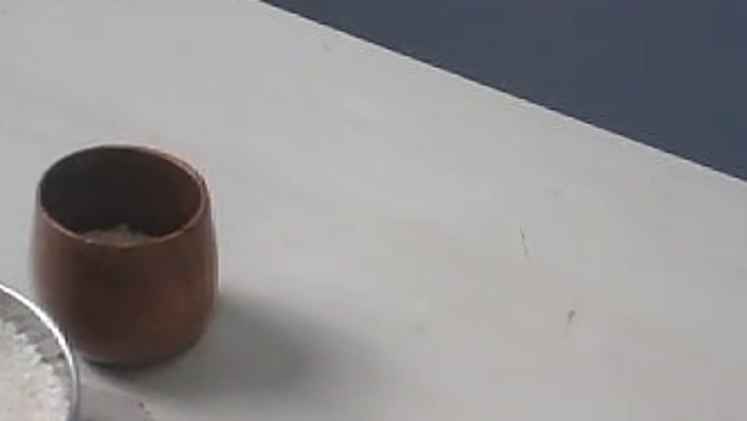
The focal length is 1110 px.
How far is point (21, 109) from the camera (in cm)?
59.9
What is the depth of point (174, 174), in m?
0.48
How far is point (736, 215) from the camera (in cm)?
67.4
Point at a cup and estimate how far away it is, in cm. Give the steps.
Location: (133, 273)
Endpoints: (124, 147), (124, 365)
Apparent size = 365 - 147 = 218 px
Real size ≈ 9.3 cm
Distance from the camera = focal length * real size / apparent size = 1110 * 9.3 / 218 = 47.4 cm
